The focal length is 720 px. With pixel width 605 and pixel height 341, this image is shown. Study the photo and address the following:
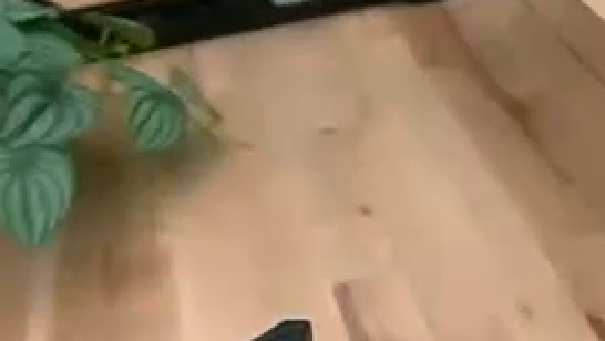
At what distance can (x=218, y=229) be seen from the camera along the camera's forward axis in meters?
0.488

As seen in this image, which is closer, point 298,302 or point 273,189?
point 298,302

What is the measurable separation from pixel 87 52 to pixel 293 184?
16.6 cm

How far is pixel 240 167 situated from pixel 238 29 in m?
0.199

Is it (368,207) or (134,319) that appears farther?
(368,207)

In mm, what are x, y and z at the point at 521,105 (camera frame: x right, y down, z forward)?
(172, -51, 548)

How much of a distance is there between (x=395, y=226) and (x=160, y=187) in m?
0.174

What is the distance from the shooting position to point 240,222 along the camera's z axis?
48.9cm

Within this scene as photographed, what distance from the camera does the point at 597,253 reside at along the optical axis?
0.421m

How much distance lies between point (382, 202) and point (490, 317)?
120 mm

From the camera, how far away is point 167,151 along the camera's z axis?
56.2cm

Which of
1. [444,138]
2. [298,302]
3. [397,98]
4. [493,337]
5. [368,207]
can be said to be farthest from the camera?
[397,98]

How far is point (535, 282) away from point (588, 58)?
0.260 meters

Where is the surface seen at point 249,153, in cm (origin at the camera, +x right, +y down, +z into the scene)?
(-3.7, -1.1, 54.6)

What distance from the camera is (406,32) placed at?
0.655 metres

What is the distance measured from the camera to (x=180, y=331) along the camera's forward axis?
42.6 cm

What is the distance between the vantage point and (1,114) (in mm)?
458

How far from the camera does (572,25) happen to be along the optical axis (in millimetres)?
631

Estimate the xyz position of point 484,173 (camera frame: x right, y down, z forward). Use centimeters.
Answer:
(12.8, 0.2, 49.2)

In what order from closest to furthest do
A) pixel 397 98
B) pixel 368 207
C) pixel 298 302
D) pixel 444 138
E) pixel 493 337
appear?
pixel 493 337 → pixel 298 302 → pixel 368 207 → pixel 444 138 → pixel 397 98

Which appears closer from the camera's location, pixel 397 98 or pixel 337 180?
pixel 337 180

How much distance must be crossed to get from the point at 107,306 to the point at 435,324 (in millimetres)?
198

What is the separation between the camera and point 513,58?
0.601 metres
